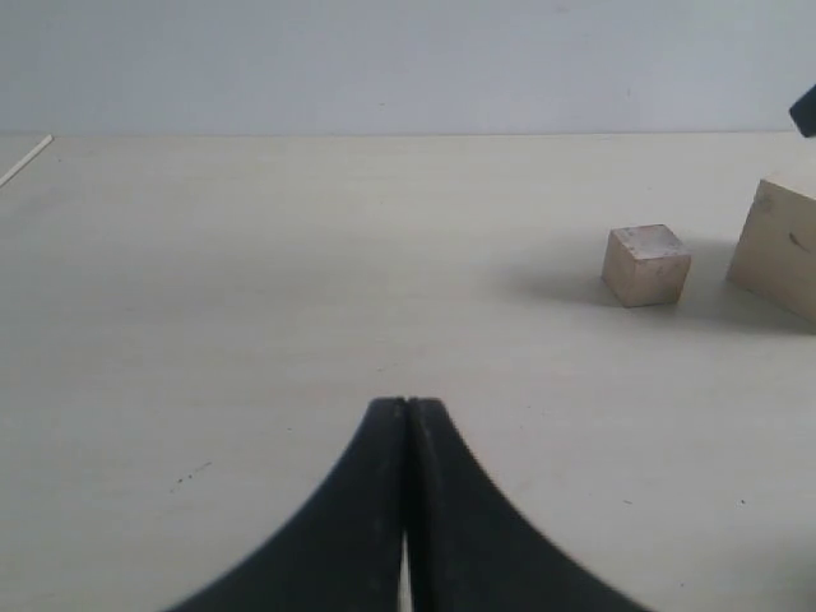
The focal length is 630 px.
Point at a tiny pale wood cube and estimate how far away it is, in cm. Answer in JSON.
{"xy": [647, 262], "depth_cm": 40.8}
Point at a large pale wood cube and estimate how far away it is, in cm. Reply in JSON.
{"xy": [774, 255], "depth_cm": 41.6}
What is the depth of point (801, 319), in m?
0.412
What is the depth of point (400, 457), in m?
0.094
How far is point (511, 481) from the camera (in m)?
0.316
